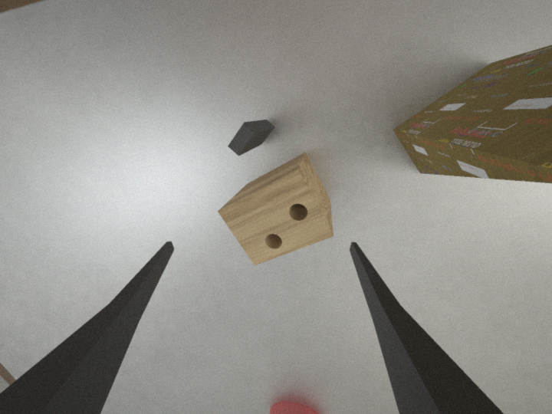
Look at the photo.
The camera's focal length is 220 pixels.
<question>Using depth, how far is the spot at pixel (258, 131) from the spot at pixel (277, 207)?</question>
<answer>about 5 cm</answer>
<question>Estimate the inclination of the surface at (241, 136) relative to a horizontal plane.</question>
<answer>about 1°</answer>
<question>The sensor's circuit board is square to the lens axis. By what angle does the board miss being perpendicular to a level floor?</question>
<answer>about 64°</answer>
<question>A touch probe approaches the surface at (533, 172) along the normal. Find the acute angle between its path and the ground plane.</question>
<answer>about 0°</answer>
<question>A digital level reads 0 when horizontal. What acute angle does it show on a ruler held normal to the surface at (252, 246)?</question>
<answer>about 90°</answer>
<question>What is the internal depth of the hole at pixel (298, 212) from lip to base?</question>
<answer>about 2 cm</answer>
